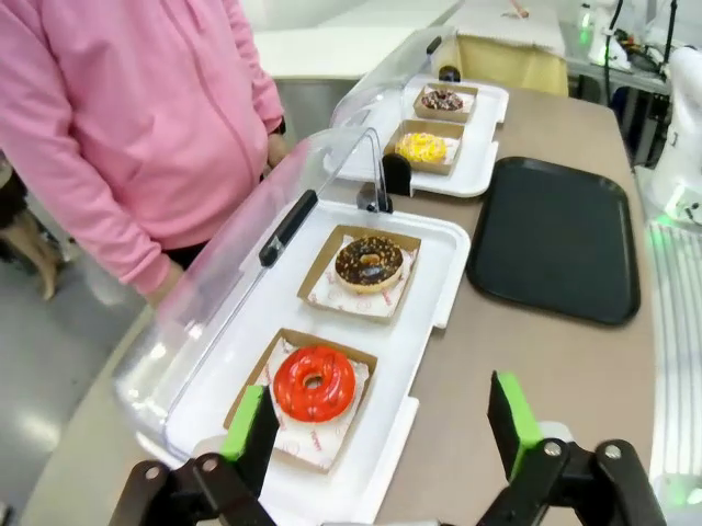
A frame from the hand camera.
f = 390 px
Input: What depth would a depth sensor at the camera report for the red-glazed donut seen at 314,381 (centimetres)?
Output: 43.7 cm.
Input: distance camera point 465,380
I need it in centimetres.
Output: 44.1 cm.
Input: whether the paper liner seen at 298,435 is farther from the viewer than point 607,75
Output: No.
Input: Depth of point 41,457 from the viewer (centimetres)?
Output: 132.6 cm.
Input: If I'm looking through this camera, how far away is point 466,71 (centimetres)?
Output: 109.2 cm.
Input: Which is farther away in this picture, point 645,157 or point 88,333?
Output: Point 88,333.
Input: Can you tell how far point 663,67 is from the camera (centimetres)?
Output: 103.1 cm.
